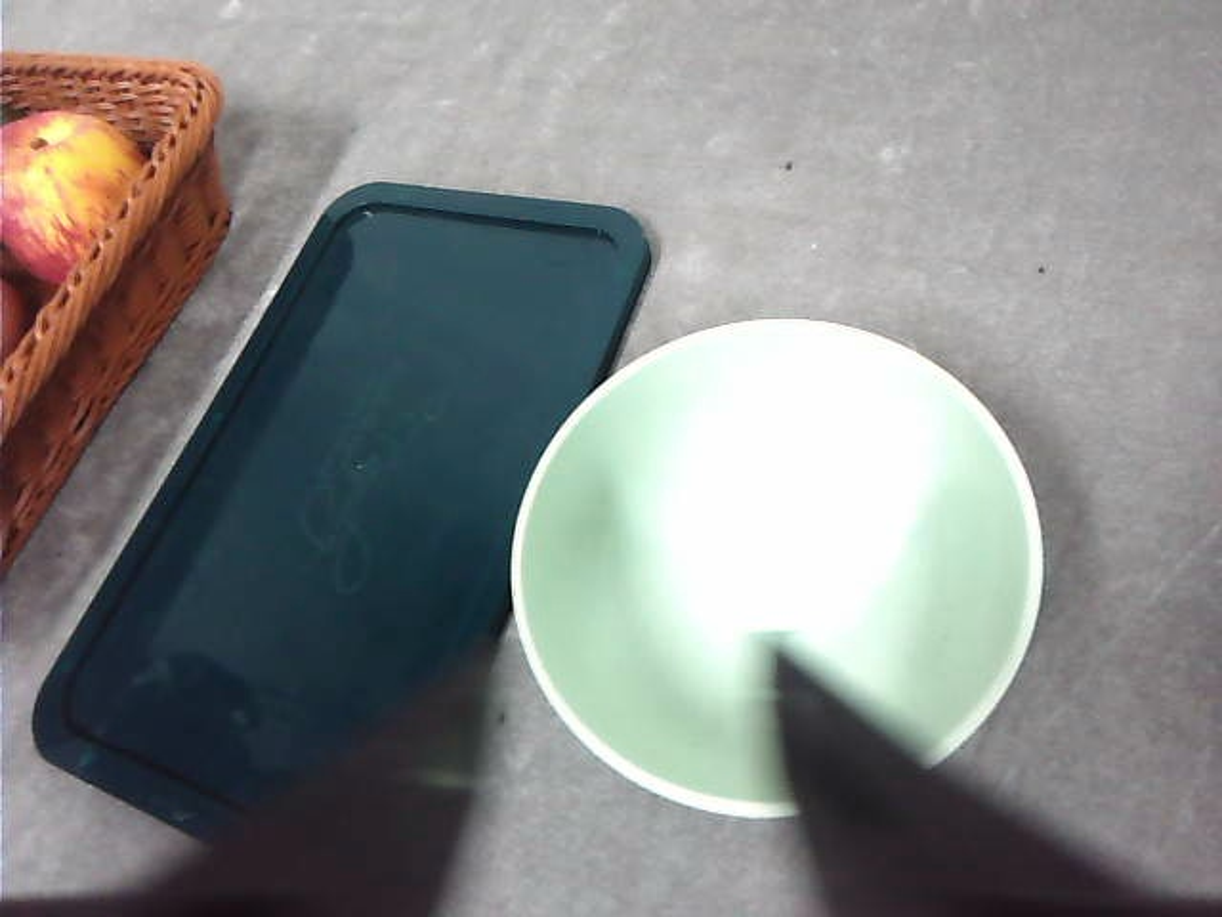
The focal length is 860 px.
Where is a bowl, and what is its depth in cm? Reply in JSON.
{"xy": [776, 553], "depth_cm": 28.4}
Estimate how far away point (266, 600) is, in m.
0.32
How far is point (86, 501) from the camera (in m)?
0.36
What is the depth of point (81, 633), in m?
0.33
